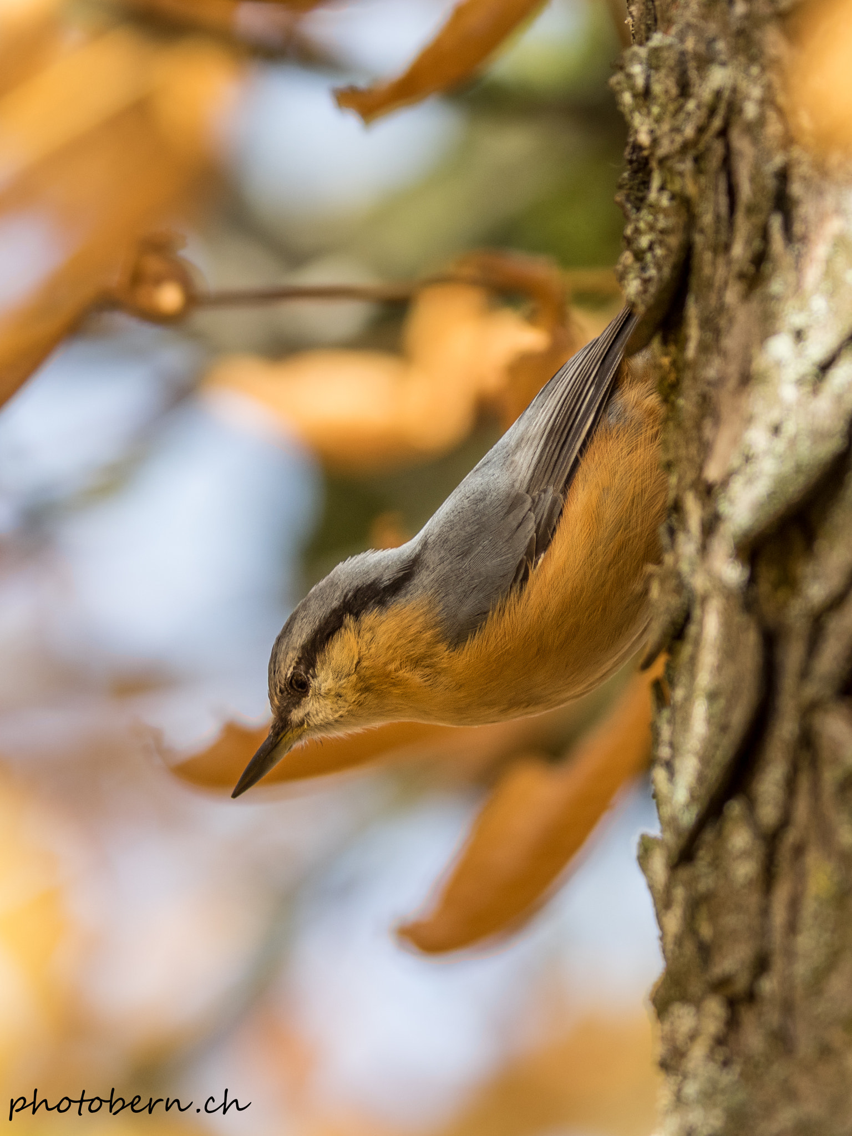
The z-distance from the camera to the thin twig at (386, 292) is 30.1 centimeters.
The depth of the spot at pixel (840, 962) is 17.6 centimeters.
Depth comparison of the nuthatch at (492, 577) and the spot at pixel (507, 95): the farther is the spot at pixel (507, 95).
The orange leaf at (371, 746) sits 28.6 centimeters from the camera.
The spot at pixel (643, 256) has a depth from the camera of 20.9 centimeters.
